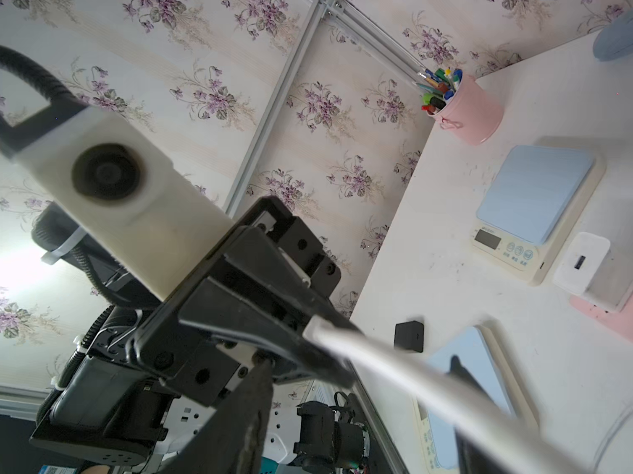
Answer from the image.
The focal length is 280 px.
Q1. Robot self-check: advance 8 centimetres in gripper direction; still short of the white adapter at 600,273? Answer yes or no.
A1. Yes.

Q2. What direction, left or right, puts the gripper in line with the white adapter at 600,273? Use a full sentence.
A2. Measured against the claw, the white adapter at 600,273 lies right.

